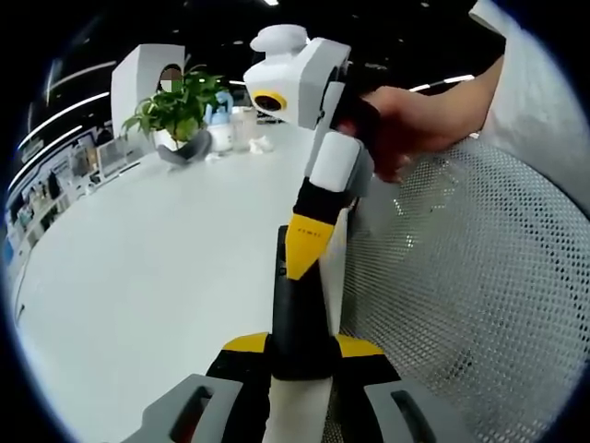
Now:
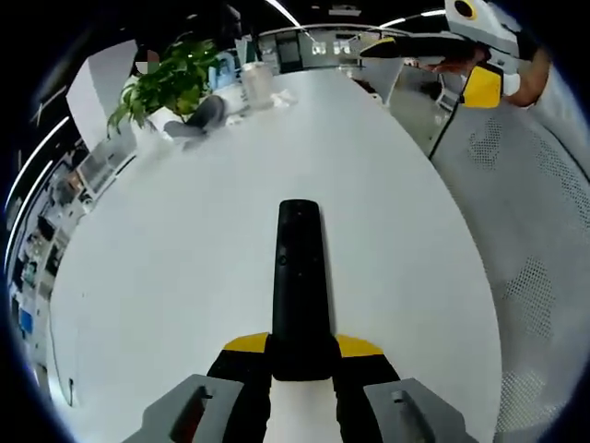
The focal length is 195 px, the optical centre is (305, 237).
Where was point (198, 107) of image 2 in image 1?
[192, 138]
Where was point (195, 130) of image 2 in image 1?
[180, 159]
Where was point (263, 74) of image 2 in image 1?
[249, 119]
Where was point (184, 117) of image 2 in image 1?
[179, 144]
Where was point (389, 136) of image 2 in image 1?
hidden
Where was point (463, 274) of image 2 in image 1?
hidden
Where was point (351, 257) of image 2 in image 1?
[192, 283]
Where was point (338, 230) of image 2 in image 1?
[199, 261]
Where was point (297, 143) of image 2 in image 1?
[233, 187]
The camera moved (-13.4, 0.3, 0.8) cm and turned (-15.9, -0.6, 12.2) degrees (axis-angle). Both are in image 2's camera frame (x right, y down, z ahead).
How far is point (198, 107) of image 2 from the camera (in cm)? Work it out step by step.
In image 1: (192, 138)
Lens distortion: too large to triangulate
Depth ≈ 38.6 cm
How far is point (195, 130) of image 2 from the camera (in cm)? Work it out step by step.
In image 1: (180, 159)
Lens distortion: too large to triangulate
Depth ≈ 33.7 cm
